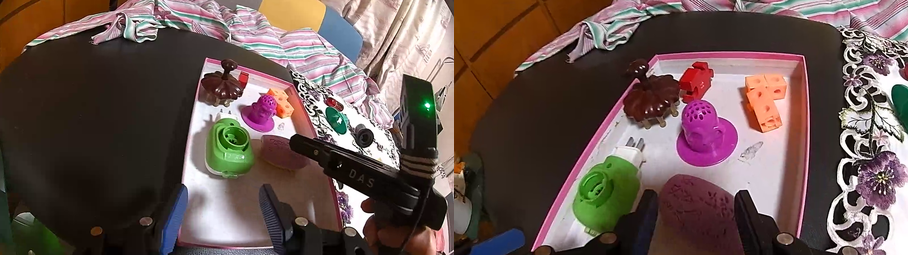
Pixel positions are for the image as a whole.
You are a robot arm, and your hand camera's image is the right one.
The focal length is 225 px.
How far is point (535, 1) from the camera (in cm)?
59.8
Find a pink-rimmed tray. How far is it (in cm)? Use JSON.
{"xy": [726, 55], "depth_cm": 24.8}
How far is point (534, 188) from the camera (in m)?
0.231
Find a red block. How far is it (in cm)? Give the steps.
Position in the image: (697, 82)
Endpoints: (682, 99), (708, 64)
Size in the image = sqrt((708 - 682)^2 + (99 - 64)^2) = 44 px
Real size: about 4.8 cm
Distance from the camera = focal length * real size / size in the image = 225 * 4.8 / 44 = 24.5 cm
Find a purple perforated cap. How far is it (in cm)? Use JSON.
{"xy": [706, 137], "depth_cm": 18.2}
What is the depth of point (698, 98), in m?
0.244
